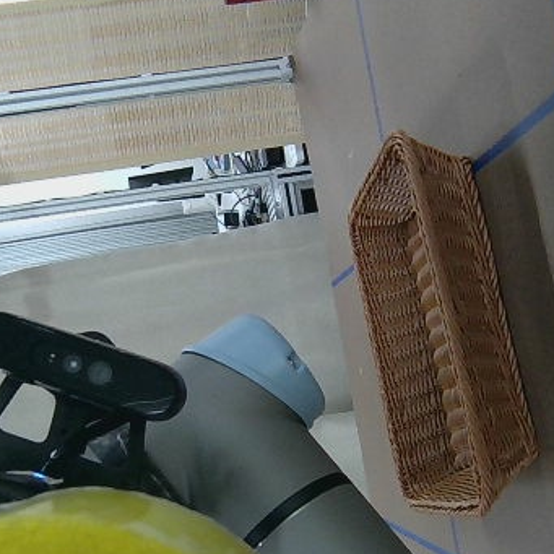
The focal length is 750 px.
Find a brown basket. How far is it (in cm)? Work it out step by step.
Position in the image: (481, 455)
Edges: (400, 134), (478, 514)
Size in pixels = sqrt((478 - 400)^2 + (514 - 134)^2) = 388 px
Real size ≈ 32.4 cm
Distance = focal length * real size / size in pixels = 750 * 32.4 / 388 = 62.6 cm
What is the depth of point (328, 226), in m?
1.24
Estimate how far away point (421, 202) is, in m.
0.62
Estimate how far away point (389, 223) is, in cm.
84.1
